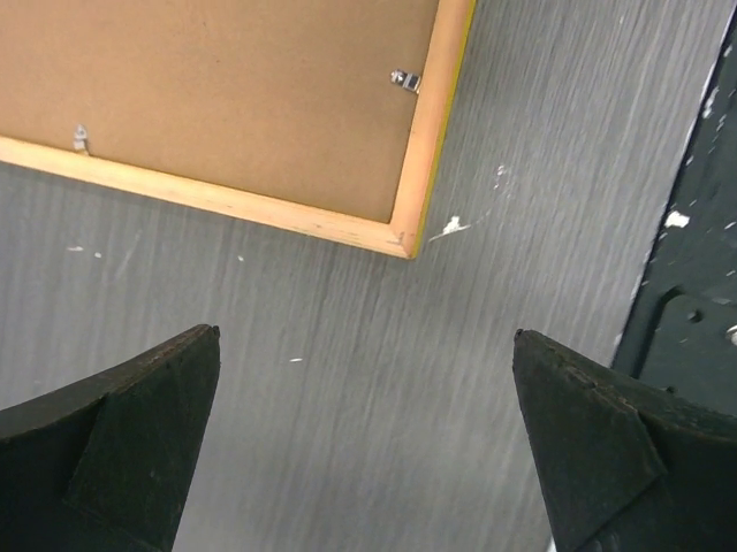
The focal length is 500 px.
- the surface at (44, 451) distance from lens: 2.8 in
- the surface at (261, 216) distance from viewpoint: 10.9 in
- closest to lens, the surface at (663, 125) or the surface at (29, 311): The surface at (663, 125)
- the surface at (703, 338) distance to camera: 9.5 in
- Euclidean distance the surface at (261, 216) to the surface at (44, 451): 8.5 in
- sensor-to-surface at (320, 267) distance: 11.4 in
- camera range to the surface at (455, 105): 10.4 in
